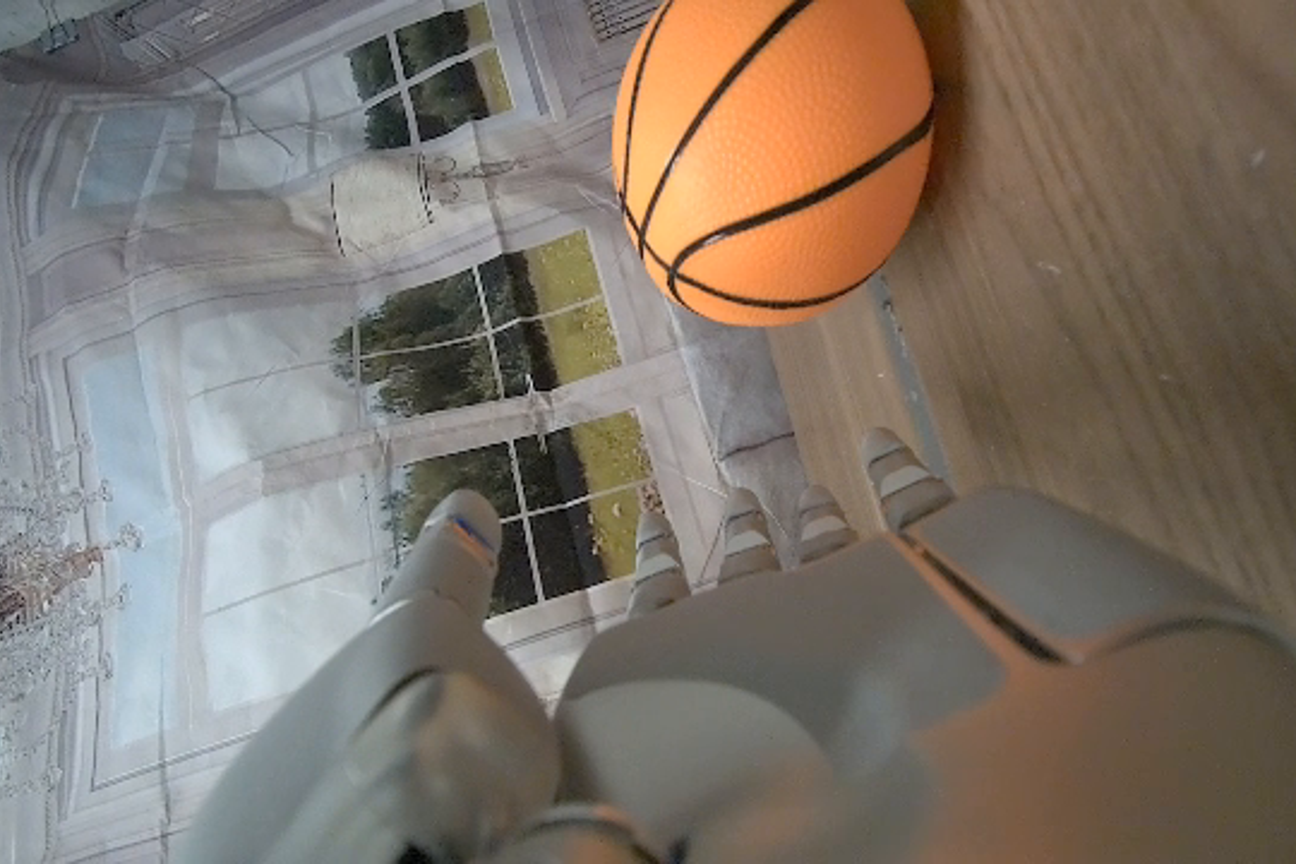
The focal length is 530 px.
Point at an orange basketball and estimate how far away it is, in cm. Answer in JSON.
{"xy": [778, 94], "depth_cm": 14.7}
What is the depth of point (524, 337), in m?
0.554
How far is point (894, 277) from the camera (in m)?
0.245
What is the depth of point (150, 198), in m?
0.604
